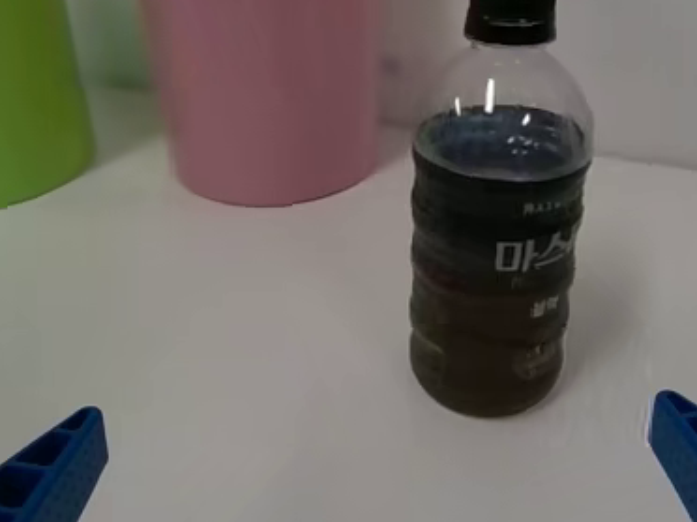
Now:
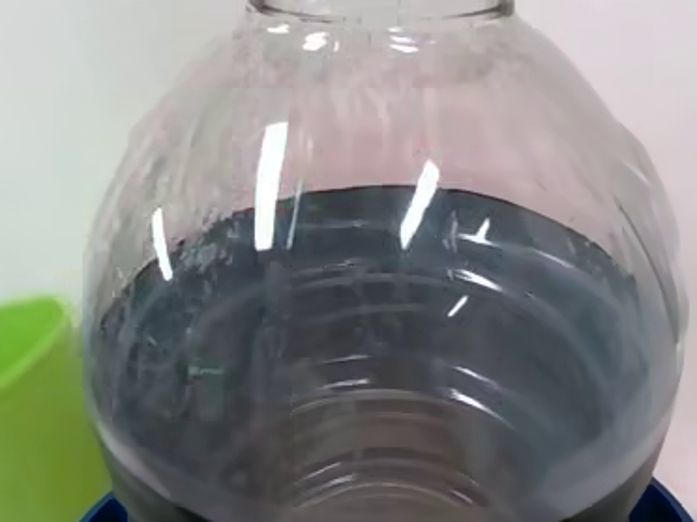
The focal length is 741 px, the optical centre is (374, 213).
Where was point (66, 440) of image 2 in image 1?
out of view
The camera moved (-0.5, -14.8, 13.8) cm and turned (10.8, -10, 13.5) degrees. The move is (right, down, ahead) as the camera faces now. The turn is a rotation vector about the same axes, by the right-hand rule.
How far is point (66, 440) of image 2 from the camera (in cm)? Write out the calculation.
Match in image 1: out of view, so can't triangulate
Estimated depth ≈ 35.8 cm
